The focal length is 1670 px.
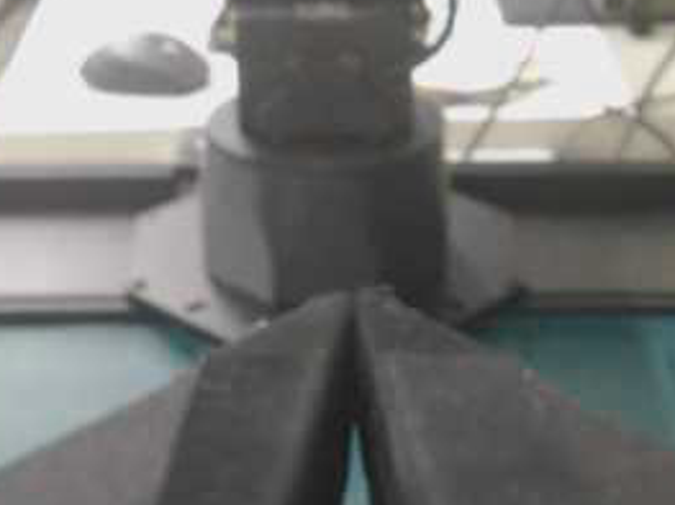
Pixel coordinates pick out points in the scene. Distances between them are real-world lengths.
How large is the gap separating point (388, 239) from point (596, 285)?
0.432ft

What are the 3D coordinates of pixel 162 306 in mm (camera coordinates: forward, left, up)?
(818, 86, -27)

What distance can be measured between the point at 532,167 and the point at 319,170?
0.790 feet

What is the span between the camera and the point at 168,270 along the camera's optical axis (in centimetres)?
85.3

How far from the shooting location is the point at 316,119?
820 mm

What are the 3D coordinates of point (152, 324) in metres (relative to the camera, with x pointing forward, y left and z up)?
(0.832, 0.092, -0.036)

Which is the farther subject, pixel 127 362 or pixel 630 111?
pixel 630 111

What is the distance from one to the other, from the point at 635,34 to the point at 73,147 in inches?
19.23

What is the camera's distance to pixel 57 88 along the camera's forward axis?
51.15 inches

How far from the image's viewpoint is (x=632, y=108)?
1.256 metres

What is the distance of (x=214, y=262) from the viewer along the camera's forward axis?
2.774 feet

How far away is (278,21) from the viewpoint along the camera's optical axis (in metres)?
0.801

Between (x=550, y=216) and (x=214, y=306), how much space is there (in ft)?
0.792

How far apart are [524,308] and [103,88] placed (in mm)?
543

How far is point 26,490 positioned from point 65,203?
2.957ft

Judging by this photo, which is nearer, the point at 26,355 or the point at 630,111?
the point at 26,355

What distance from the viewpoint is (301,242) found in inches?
31.98

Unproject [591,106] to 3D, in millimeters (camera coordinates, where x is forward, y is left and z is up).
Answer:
(1248, -189, 109)

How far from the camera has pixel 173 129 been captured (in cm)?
122.1

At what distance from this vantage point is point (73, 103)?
1.270 meters

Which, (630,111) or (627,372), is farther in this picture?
(630,111)
